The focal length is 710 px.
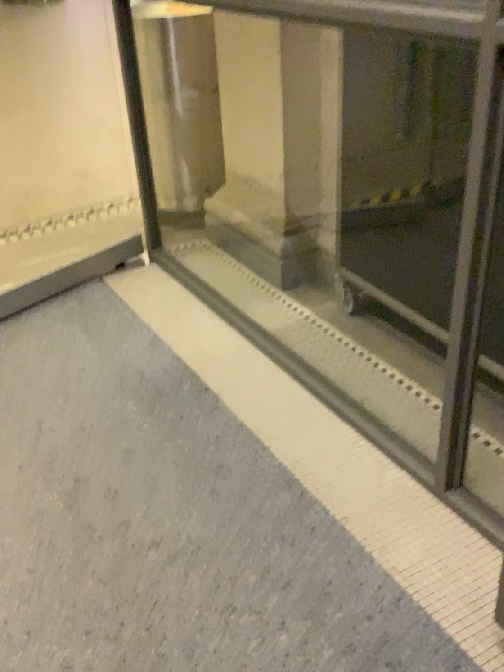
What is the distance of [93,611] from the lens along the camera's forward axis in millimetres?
1590

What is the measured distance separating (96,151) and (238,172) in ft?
6.05

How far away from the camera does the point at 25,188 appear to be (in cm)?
419

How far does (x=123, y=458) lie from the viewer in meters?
2.04

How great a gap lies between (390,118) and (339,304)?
778mm

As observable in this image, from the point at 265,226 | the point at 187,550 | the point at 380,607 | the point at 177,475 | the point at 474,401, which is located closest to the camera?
the point at 380,607

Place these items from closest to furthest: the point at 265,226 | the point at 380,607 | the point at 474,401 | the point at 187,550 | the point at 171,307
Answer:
1. the point at 380,607
2. the point at 187,550
3. the point at 474,401
4. the point at 171,307
5. the point at 265,226

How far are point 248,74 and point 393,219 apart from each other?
1093 mm

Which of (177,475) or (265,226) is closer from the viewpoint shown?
(177,475)

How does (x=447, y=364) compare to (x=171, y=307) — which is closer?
(x=447, y=364)

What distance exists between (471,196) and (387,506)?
818 millimetres

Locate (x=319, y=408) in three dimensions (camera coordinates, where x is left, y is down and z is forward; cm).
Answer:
(-21, 22, 219)

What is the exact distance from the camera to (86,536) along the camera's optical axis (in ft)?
5.85

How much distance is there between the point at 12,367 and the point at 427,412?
1.42m

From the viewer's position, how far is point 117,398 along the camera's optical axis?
2301mm

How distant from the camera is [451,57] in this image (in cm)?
195

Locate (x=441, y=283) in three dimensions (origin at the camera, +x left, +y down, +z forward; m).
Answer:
(-0.49, -0.13, 1.84)

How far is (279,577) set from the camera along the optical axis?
1.64 metres

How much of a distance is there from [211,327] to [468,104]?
3.88ft

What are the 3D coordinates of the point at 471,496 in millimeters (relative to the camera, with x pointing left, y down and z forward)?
(-564, 412, 1820)

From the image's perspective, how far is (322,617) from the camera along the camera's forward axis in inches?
60.5

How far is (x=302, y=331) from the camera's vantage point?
8.52 feet

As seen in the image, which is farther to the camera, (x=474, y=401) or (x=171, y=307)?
(x=171, y=307)
